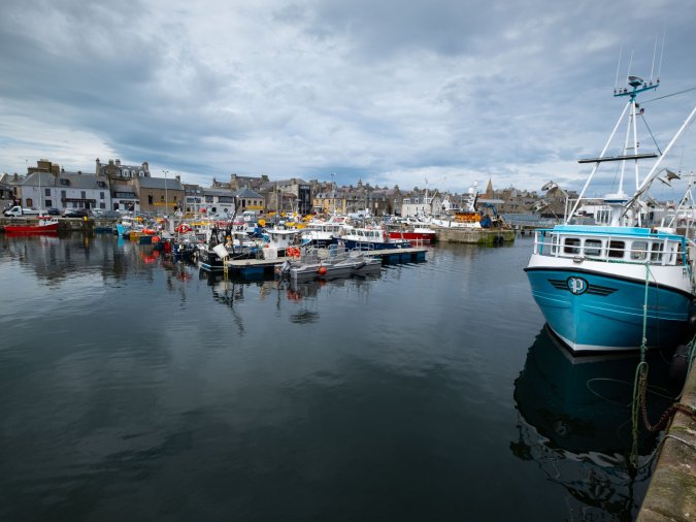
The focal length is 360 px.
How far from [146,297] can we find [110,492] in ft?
66.4

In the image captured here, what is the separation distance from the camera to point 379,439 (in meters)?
10.5

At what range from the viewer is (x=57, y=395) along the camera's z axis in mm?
12388

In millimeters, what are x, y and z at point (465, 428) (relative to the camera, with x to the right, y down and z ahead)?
(3646, 5218, 11347)

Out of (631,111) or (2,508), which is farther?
(631,111)

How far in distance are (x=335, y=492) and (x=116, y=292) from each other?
84.3 ft

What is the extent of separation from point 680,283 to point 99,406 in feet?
73.6

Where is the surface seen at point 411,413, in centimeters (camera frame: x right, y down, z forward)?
(211, 504, 1205)

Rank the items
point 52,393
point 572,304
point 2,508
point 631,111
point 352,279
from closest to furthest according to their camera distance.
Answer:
point 2,508
point 52,393
point 572,304
point 631,111
point 352,279

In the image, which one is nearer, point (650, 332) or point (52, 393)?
point (52, 393)

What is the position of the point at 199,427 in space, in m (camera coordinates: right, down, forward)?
(-4.47, 5.01, 10.83)

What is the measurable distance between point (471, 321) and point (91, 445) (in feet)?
63.9

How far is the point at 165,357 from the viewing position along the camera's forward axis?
15813 mm

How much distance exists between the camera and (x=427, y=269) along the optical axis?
4310 centimetres

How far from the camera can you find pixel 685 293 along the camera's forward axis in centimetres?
1529

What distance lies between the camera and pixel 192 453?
9.70m

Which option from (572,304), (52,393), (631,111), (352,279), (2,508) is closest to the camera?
(2,508)

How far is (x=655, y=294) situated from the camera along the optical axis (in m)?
14.8

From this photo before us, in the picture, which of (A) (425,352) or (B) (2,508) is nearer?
(B) (2,508)

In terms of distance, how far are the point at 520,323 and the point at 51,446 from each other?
22.6 metres

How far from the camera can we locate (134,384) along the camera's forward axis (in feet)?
43.8

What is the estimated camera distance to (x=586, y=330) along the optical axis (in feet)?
51.2

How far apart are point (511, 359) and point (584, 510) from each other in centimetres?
897
